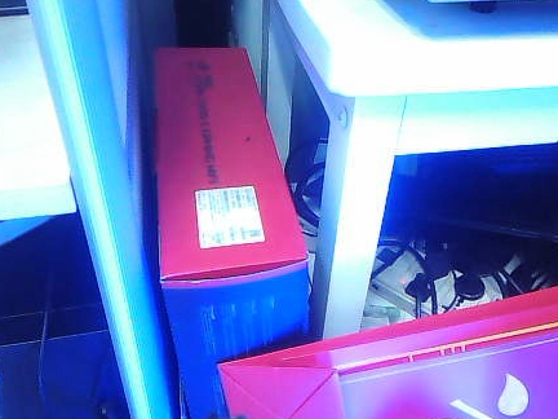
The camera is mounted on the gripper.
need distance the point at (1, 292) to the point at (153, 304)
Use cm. 24.6
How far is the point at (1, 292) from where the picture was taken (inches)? 24.1
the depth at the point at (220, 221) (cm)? 46.0
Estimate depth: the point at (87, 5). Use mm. 306
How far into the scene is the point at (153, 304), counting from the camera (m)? 0.455
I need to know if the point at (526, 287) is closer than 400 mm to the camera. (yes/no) No.
